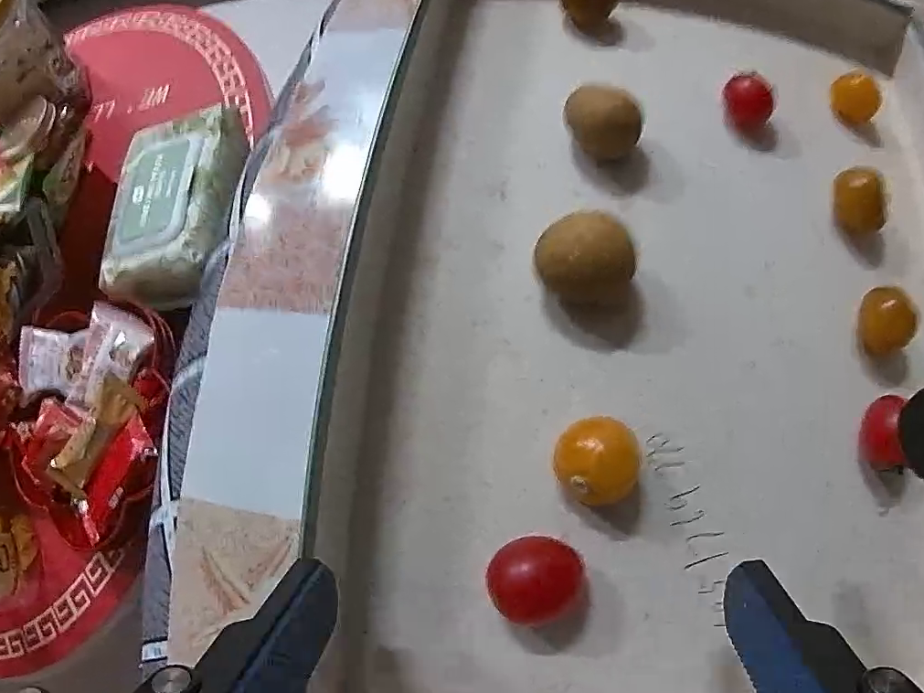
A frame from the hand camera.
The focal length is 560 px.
To place the red cherry tomato at (536, 573) at the white shallow tray at (739, 376), the robot would have to move it horizontally to the right in the image.
The vertical direction in the picture that takes the white shallow tray at (739, 376) to the red cherry tomato at (536, 573) is down.
